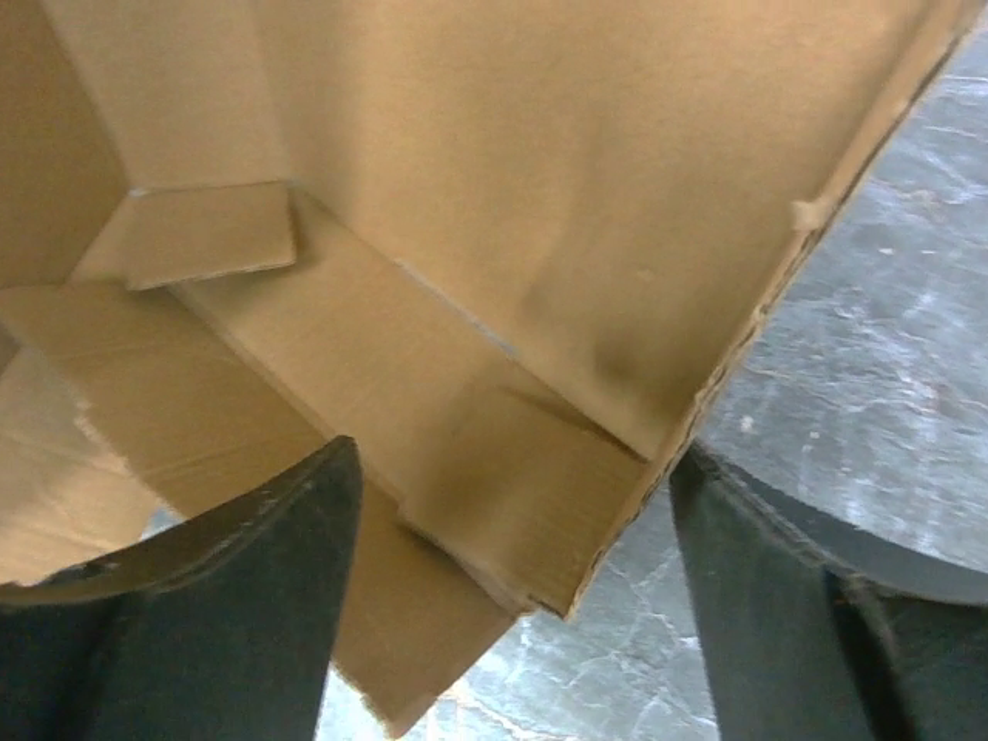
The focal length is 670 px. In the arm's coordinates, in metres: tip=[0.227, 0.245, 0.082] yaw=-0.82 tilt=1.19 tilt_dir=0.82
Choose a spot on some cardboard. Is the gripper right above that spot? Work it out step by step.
Cardboard: pixel (354, 238)
Where the gripper would land: (558, 487)
Gap right in the image ~ -0.069 m
Gap up in the image ~ 0.087 m
Image right, in the arm's axes = (cos(yaw), sin(yaw)) = (cos(-0.82), sin(-0.82)) = (0.682, -0.731)
Image up, in the arm's axes = (-sin(yaw), cos(yaw)) = (0.731, 0.682)
Move = gap right * image right + gap up * image up = -0.069 * (0.682, -0.731) + 0.087 * (0.731, 0.682) = (0.017, 0.110) m
Target = tip + move = (0.227, 0.245) + (0.017, 0.110) = (0.244, 0.355) m
Length of the move = sqrt(0.017**2 + 0.110**2) = 0.111 m
Lined up (within 0.02 m)? 0.111 >= 0.02, so no
